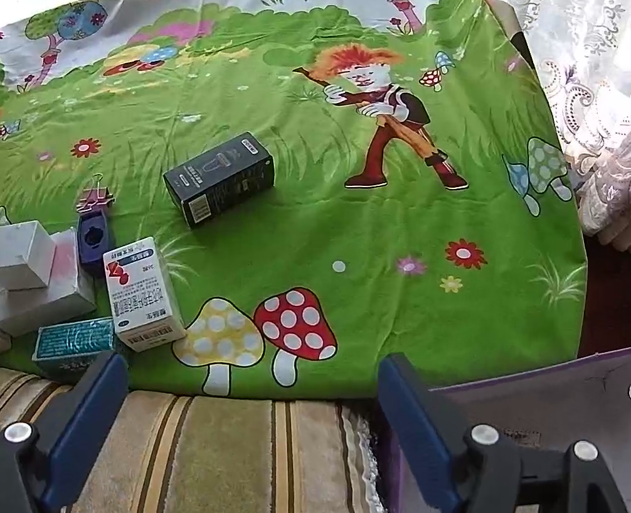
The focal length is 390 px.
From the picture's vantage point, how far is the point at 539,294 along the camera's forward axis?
0.912 ft

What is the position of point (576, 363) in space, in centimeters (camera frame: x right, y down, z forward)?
(21.0, 8.3, 24.6)

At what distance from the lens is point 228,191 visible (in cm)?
29.8

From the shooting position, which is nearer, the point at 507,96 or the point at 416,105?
the point at 507,96

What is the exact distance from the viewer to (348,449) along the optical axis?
215mm

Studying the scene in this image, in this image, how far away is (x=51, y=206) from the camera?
0.319 metres

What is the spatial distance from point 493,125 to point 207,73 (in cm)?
33.9

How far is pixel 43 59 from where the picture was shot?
1.568ft

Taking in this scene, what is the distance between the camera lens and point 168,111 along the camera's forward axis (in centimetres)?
38.9

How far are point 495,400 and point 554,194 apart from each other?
0.189m

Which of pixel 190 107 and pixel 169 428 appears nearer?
pixel 169 428

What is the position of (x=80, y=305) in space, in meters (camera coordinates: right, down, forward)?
(-0.176, 0.038, 0.252)

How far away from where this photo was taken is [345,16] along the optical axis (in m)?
0.494

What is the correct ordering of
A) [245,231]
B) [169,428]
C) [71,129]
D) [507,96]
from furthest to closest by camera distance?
[71,129] > [507,96] > [245,231] > [169,428]

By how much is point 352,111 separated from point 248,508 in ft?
1.201

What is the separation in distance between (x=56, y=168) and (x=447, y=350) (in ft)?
1.372

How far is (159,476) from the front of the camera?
162 millimetres

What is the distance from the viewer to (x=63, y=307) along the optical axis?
0.244 meters

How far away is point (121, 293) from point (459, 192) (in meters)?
0.291

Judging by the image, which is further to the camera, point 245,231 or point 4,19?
point 4,19

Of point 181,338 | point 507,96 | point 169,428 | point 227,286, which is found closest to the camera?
point 169,428

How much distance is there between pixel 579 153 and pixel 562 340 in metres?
0.950

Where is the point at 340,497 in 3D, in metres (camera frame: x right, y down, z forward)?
(0.018, 0.129, 0.179)
